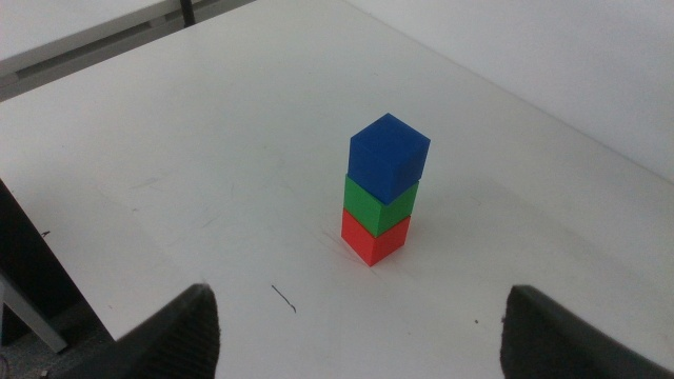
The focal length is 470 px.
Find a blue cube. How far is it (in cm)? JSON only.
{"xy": [390, 146], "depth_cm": 41.1}
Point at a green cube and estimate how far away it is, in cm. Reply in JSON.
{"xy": [377, 216], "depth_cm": 44.6}
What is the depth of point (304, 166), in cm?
58.9
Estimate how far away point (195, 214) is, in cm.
53.0
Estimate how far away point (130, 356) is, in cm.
8.1
